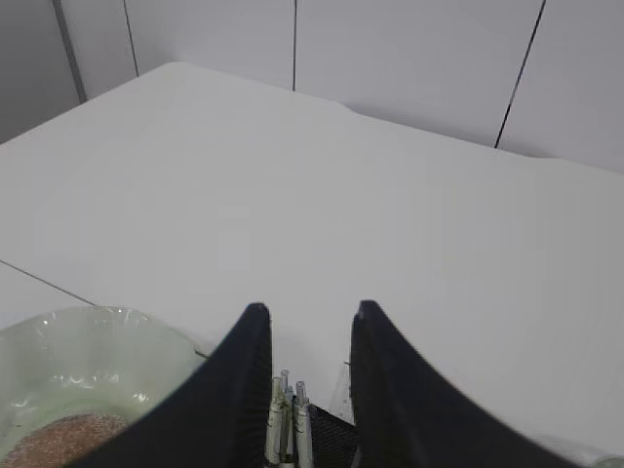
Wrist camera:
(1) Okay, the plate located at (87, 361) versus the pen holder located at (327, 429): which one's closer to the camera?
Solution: The pen holder is in front.
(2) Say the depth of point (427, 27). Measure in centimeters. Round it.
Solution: It's roughly 77 centimeters from the lens.
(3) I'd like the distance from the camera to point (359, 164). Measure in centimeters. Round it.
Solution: 76 centimeters or so.
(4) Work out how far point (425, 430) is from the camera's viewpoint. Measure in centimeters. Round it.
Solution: Maybe 7 centimeters.
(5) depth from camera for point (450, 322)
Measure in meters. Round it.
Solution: Depth: 0.52 meters.
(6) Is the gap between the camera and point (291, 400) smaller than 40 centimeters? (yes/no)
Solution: yes
